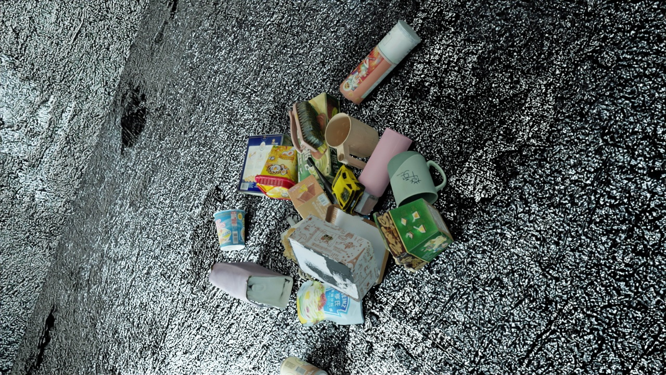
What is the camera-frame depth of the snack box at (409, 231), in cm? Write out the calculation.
Opposite edges: (390, 209), (421, 268)
Actual size parallel to the image plane ≈ 13.1 cm
Apparent size = √((421 - 390)² + (268 - 209)²) = 67 px
Focal length ≈ 480 px
Depth = focal length · actual size / apparent size = 480 · 13.1 / 67 = 93.9 cm
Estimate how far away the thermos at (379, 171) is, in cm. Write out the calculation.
Opposite edges: (400, 133), (356, 211)
Actual size parallel to the image plane ≈ 20.0 cm
Apparent size = √((400 - 356)² + (211 - 133)²) = 90 px
Depth = focal length · actual size / apparent size = 480 · 20.0 / 90 = 106.7 cm
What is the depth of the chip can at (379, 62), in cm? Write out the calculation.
Opposite edges: (412, 28), (345, 97)
Actual size parallel to the image plane ≈ 23.1 cm
Apparent size = √((412 - 345)² + (97 - 28)²) = 96 px
Depth = focal length · actual size / apparent size = 480 · 23.1 / 96 = 115.5 cm
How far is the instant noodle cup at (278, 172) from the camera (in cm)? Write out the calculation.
Opposite edges: (275, 145), (275, 199)
Actual size parallel to the image plane ≈ 14.4 cm
Apparent size = 199 - 145 = 54 px
Depth = focal length · actual size / apparent size = 480 · 14.4 / 54 = 128.0 cm
